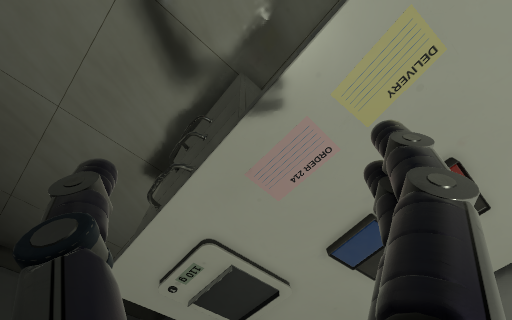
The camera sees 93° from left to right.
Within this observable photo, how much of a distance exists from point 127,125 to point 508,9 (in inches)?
46.21

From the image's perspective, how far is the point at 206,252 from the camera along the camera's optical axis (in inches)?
16.46

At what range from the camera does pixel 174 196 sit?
382 millimetres

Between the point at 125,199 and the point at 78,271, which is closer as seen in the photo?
the point at 78,271

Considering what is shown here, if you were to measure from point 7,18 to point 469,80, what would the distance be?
135.7cm

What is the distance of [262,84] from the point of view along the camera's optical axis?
1018 mm

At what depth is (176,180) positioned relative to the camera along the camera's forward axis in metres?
0.59

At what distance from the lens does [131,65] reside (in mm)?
960

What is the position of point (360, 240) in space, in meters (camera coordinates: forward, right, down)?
(0.427, 0.185, 0.142)

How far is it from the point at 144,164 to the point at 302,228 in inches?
38.35

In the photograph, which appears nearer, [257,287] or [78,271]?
[78,271]

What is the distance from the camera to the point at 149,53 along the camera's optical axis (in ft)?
3.09

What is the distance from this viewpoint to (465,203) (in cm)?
6.2

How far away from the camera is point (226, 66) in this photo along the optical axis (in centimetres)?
97.8

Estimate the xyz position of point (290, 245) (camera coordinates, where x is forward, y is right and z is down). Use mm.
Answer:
(445, 64, 157)

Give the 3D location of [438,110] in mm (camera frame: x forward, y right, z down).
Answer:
(334, 252, -68)

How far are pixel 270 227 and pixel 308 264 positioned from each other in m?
0.13

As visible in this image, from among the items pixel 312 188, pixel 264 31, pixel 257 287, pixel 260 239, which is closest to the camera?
pixel 312 188

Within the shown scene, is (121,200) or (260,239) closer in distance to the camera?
(260,239)

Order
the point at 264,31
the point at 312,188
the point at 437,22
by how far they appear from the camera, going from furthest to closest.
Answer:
the point at 264,31 > the point at 312,188 > the point at 437,22

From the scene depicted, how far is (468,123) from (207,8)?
2.877 ft

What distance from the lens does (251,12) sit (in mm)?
894

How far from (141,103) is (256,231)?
0.86 m
